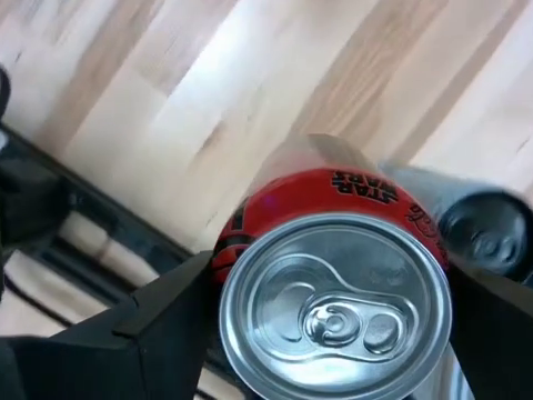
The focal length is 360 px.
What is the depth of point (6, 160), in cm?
27.1
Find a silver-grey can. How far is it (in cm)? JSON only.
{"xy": [486, 221], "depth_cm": 16.7}
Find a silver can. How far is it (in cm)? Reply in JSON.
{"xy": [337, 301], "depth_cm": 8.2}
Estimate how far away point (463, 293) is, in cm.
8.4
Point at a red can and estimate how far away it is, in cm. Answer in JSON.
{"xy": [319, 178], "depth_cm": 8.9}
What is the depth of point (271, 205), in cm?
8.6
